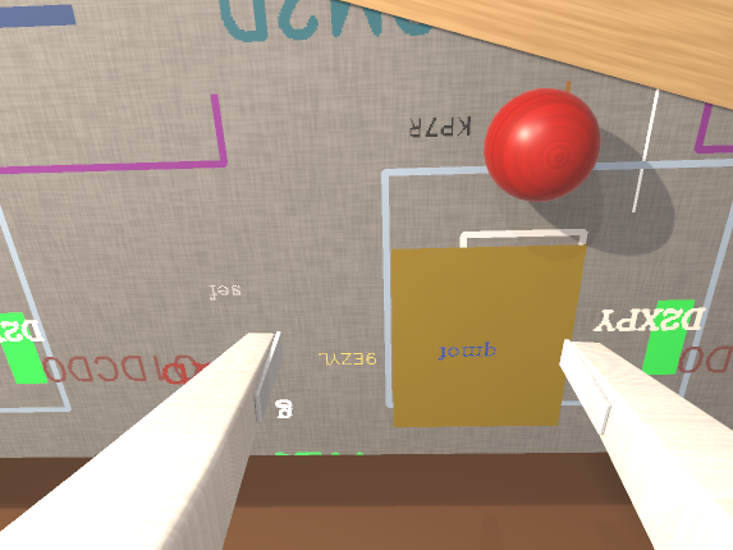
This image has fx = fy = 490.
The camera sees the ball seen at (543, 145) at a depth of 0.171 metres.
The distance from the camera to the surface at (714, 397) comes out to 0.265 metres.
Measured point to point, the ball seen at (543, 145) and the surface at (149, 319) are 0.203 metres apart.
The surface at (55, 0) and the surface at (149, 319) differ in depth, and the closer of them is the surface at (55, 0).
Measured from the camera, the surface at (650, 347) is 0.253 metres away.
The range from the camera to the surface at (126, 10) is 0.193 metres.
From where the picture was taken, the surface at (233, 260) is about 0.237 metres away.
